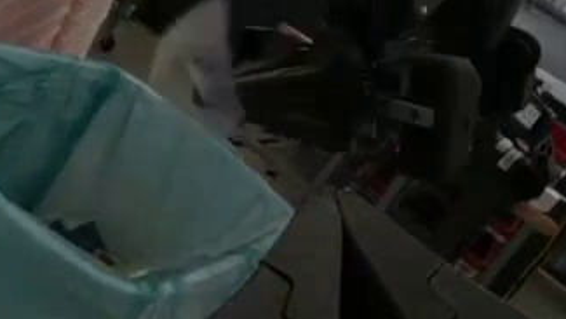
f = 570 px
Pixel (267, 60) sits 32.1 centimetres from the camera.
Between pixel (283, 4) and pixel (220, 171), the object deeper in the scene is pixel (283, 4).
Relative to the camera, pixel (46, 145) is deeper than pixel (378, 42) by 6.9 centimetres.
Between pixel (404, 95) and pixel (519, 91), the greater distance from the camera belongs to pixel (519, 91).
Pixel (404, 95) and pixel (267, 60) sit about 8.2 centimetres from each other.
